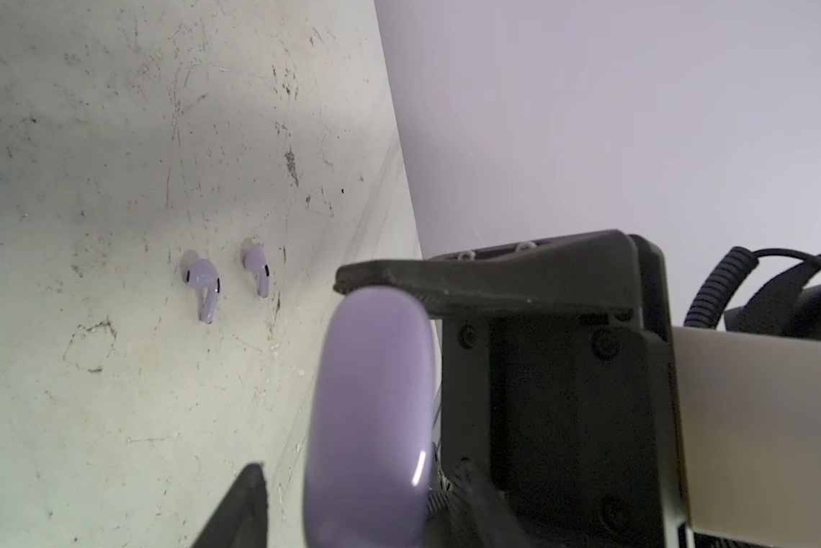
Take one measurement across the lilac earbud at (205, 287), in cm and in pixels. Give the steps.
Real span ≈ 3.5 cm
Opposite edges: (189, 250), (215, 310)
Apparent span = √((215 − 189)² + (310 − 250)²) = 65 px
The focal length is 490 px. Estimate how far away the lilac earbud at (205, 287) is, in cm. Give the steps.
Depth = focal length × real span ÷ apparent span = 490 × 3.5 ÷ 65 = 26.4 cm
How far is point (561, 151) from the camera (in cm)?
71.1
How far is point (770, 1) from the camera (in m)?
0.606
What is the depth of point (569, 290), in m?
0.122
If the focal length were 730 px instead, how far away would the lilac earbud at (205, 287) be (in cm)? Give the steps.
Depth = focal length × real span ÷ apparent span = 730 × 3.5 ÷ 65 = 39.3 cm
